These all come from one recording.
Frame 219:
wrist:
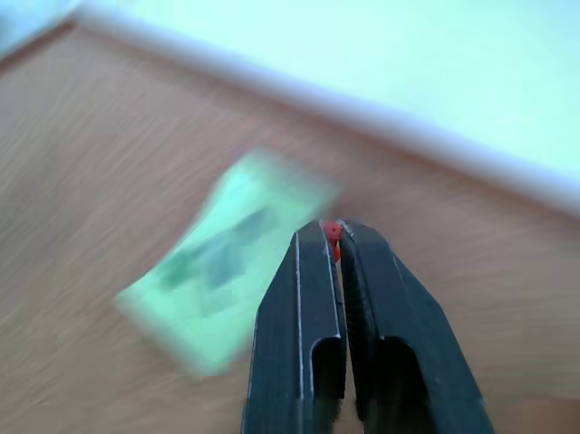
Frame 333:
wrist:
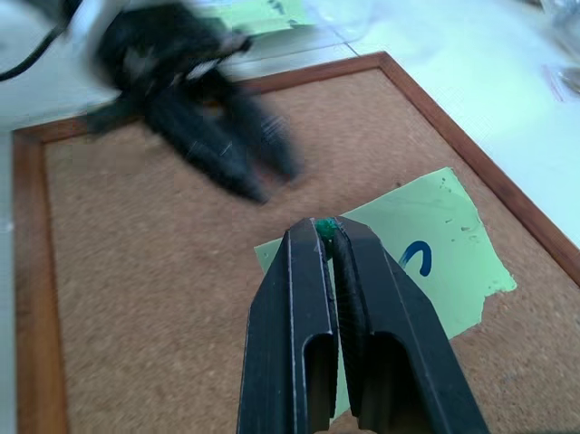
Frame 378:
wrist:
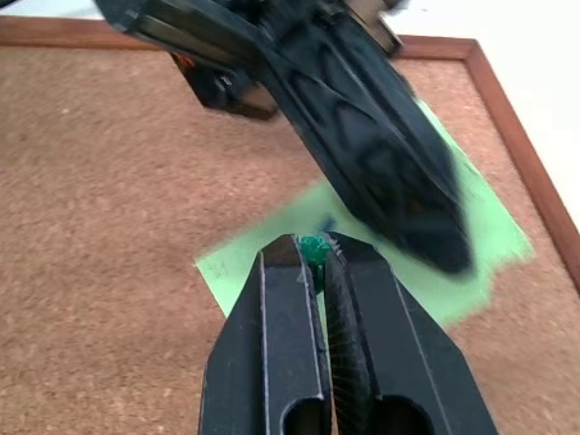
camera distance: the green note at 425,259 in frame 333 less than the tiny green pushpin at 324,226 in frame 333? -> Nope.
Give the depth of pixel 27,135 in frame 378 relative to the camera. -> 207 mm.
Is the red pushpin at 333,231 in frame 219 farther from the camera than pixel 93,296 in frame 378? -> Nope.
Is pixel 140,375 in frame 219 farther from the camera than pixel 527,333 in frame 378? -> Nope.
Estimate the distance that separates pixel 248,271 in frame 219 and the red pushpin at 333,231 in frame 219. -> 64 mm.
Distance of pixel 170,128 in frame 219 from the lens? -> 200 mm.
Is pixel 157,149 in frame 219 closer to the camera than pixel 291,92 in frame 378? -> Nope.
